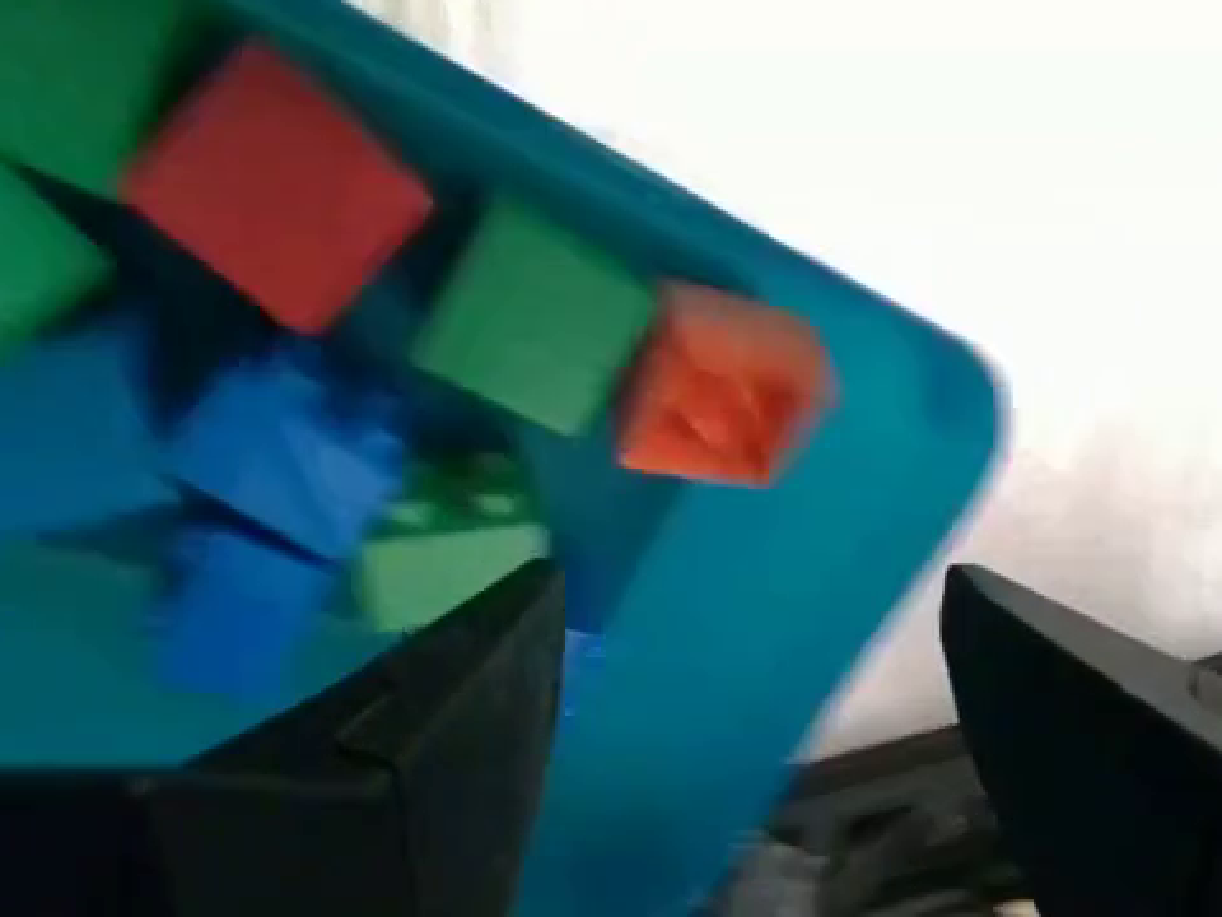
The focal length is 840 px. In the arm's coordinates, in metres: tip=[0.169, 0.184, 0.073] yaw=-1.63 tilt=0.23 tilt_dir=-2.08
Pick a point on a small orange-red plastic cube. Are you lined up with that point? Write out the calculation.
Small orange-red plastic cube: at (721, 385)
Spot straight below the gripper: (691, 443)
Offset right in the picture ≈ 0.005 m
Offset up in the picture ≈ 0.010 m
Picture right, in the arm's axes = (cos(yaw), sin(yaw)) = (cos(-1.63), sin(-1.63)) = (-0.059, -0.998)
Picture up, in the arm's axes = (-sin(yaw), cos(yaw)) = (0.998, -0.059)
Move = offset right · picture right + offset up · picture up = 0.005 · (-0.059, -0.998) + 0.010 · (0.998, -0.059) = (0.010, -0.006) m
New position = tip + move = (0.169, 0.184) + (0.010, -0.006) = (0.179, 0.178) m
Length of the move = √(0.010² + (-0.006)²) = 0.012 m
Lined up (within 0.02 m)? 0.012 < 0.02, so yes
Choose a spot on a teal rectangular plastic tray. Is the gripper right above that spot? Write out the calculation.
Teal rectangular plastic tray: at (864, 551)
Spot straight below the gripper: (691, 443)
Offset right in the picture ≈ 0.026 m
Offset up in the picture ≈ -0.014 m
Picture right, in the arm's axes = (cos(yaw), sin(yaw)) = (cos(-1.63), sin(-1.63)) = (-0.059, -0.998)
Picture up, in the arm's axes = (-sin(yaw), cos(yaw)) = (0.998, -0.059)
Move = offset right · picture right + offset up · picture up = 0.026 · (-0.059, -0.998) + (-0.014) · (0.998, -0.059) = (-0.016, -0.025) m
New position = tip + move = (0.169, 0.184) + (-0.016, -0.025) = (0.153, 0.159) m
Length of the move = √((-0.016)² + (-0.025)²) = 0.030 m
Lined up (within 0.02 m)? 0.030 ≥ 0.02, so no
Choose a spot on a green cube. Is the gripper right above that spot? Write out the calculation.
Green cube: at (530, 312)
Spot straight below the gripper: (691, 443)
Offset right in the picture ≈ -0.028 m
Offset up in the picture ≈ 0.027 m
Picture right, in the arm's axes = (cos(yaw), sin(yaw)) = (cos(-1.63), sin(-1.63)) = (-0.059, -0.998)
Picture up, in the arm's axes = (-sin(yaw), cos(yaw)) = (0.998, -0.059)
Move = offset right · picture right + offset up · picture up = -0.028 · (-0.059, -0.998) + 0.027 · (0.998, -0.059) = (0.029, 0.026) m
New position = tip + move = (0.169, 0.184) + (0.029, 0.026) = (0.198, 0.210) m
Length of the move = √(0.029² + 0.026²) = 0.039 m
Lined up (within 0.02 m)? 0.039 ≥ 0.02, so no
